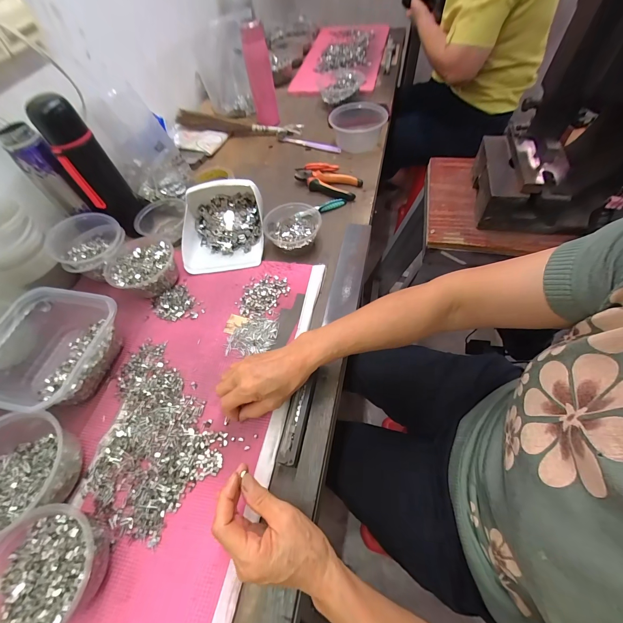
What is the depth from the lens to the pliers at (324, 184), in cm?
66.4
